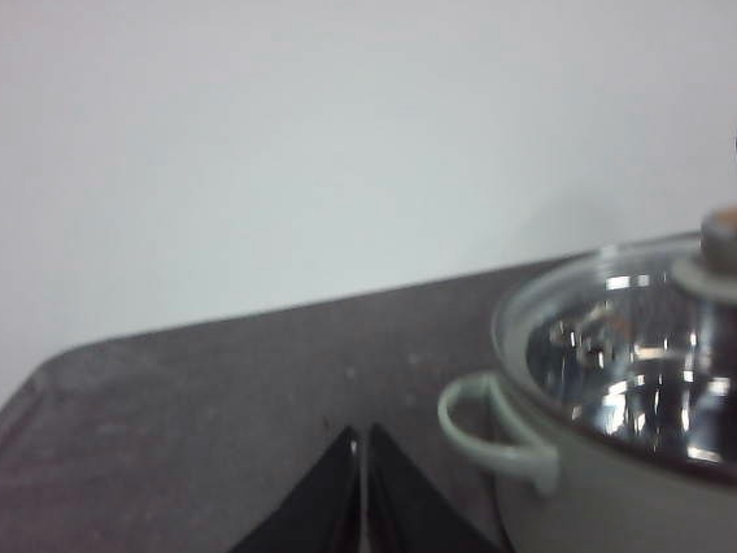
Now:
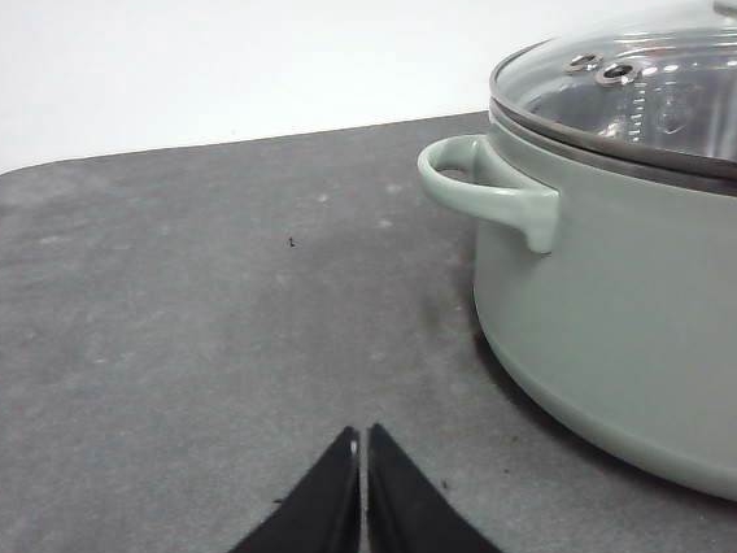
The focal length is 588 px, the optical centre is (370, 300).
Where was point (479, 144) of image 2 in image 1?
[488, 388]
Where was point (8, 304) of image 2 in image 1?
[74, 502]
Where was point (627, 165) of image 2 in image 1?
[606, 445]
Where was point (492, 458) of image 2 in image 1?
out of view
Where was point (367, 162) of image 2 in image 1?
[389, 331]
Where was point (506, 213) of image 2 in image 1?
[514, 468]
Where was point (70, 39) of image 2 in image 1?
[125, 236]
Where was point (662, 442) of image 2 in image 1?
out of view
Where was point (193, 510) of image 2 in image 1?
out of view
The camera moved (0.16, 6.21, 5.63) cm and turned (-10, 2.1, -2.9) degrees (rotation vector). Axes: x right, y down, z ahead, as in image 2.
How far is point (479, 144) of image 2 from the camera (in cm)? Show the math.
In image 1: (488, 388)
Lens distortion: small
Without the rotation = (488, 388) rotated by (10, -2.1, 2.9) degrees = (463, 290)
Disparity in y = 290 - 144 = 146 px
Pixels from centre = 290 - 300 = -10 px
Depth = (focal length * move down - pixels from centre * move ahead) / disparity = (588 * 6.21 - (-10) * 5.63) / 146 = (3651.48 - (-56.3)) / 146 = 3707.78 / 146 = 25.4 cm
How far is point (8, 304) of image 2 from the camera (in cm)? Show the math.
In image 1: (74, 502)
Lens distortion: small
Without the rotation = (74, 502) rotated by (10, -2.1, 2.9) degrees = (52, 380)
Disparity in y = 380 - 304 = 76 px
Pixels from centre = 380 - 300 = 80 px
Depth = (focal length * move down - pixels from centre * move ahead) / disparity = (588 * 6.21 - 80 * 5.63) / 76 = (3651.48 - 450.4) / 76 = 3201.08 / 76 = 42.1 cm
